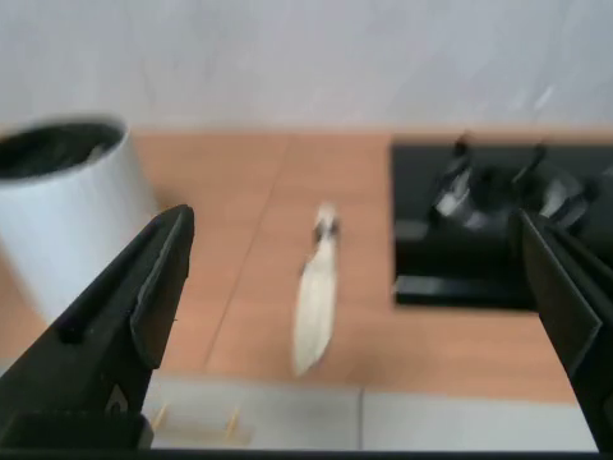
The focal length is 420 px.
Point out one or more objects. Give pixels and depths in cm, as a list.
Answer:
- knife (314, 300): 48.0 cm

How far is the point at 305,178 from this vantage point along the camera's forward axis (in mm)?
714

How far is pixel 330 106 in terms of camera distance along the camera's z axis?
859mm

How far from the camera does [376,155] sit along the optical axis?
0.761 metres

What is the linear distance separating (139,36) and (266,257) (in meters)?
0.556

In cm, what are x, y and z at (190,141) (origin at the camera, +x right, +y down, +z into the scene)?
(-23.1, -17.9, 84.5)

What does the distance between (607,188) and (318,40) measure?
552 mm

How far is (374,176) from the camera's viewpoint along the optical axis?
2.300ft

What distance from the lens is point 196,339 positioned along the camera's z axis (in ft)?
1.525

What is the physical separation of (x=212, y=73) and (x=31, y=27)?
0.367 meters

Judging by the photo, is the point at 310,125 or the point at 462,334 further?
the point at 310,125

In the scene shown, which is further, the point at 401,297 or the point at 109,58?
the point at 109,58

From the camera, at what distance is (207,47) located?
0.811m

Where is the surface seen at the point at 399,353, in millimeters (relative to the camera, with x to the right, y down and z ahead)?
(98, 130, 436)

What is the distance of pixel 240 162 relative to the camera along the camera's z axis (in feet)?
2.488

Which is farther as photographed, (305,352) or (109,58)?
(109,58)

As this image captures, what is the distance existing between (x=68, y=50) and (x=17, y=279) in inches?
21.08

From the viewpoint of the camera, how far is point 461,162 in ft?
2.288
